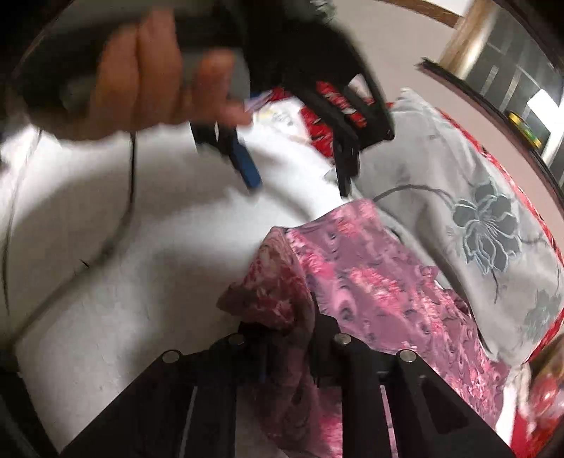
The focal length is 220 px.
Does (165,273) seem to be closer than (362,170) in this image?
Yes

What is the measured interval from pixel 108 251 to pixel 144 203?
5.6cm

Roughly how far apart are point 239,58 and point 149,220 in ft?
0.426

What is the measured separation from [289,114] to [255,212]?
1.483 feet

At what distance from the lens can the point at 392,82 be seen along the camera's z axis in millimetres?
557

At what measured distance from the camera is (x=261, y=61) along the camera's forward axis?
7.2cm

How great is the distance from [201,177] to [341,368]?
211mm

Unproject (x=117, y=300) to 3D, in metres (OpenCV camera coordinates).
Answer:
(-0.098, 0.035, 0.095)

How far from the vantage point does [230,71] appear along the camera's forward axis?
2.43 inches

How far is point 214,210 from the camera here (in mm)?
183

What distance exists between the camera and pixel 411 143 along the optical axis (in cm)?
29.6

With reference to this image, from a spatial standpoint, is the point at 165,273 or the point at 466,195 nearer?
the point at 165,273

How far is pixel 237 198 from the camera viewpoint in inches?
8.27

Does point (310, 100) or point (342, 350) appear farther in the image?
point (310, 100)

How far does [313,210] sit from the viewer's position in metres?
0.263

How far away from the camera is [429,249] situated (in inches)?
11.86

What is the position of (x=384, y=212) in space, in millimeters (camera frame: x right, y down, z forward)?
(166, -47, 336)
